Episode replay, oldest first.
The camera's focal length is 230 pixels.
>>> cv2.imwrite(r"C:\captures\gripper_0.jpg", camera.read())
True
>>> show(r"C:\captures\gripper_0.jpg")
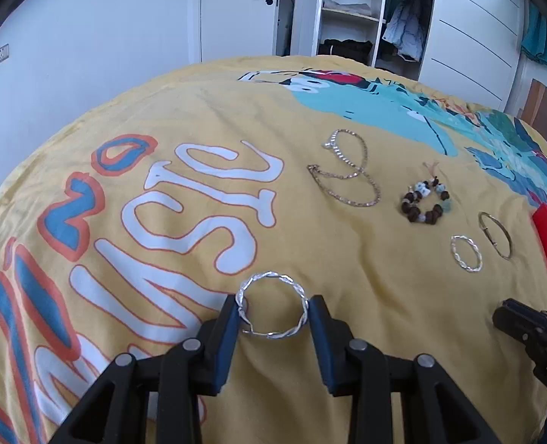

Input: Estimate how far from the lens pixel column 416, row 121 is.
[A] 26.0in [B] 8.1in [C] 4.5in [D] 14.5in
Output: D
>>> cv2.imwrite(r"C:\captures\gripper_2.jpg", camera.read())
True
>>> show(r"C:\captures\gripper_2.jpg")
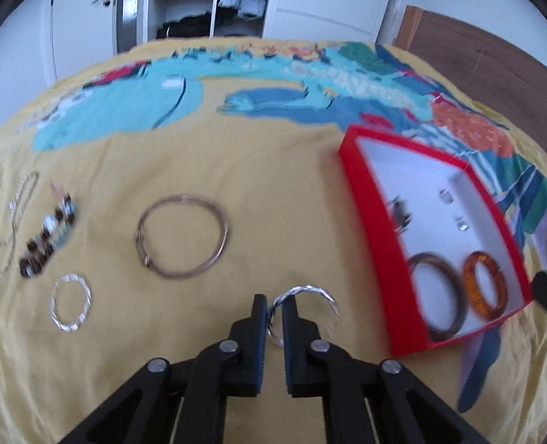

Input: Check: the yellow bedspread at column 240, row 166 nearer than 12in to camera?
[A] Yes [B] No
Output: A
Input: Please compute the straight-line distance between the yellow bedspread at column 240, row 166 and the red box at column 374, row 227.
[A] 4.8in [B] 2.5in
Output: A
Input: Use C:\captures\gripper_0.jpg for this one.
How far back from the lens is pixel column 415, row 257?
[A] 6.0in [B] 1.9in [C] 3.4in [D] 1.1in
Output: A
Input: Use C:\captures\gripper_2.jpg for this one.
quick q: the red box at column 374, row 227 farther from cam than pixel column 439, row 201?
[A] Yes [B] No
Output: B
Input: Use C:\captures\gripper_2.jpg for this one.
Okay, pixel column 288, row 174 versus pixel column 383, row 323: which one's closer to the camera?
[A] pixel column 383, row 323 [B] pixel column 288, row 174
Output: A
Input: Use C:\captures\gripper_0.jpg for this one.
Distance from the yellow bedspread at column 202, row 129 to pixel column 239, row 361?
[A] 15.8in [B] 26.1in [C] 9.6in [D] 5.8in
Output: C
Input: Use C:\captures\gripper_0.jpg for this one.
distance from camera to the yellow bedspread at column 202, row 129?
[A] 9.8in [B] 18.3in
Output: A
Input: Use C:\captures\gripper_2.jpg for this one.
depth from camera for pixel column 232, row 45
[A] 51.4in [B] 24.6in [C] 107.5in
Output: B
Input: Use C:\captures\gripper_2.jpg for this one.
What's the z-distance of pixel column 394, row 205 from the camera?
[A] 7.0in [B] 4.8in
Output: A
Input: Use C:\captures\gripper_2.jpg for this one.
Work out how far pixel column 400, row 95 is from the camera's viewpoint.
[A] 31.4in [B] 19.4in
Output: B
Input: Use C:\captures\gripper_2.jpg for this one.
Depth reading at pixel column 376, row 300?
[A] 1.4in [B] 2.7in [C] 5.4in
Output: C
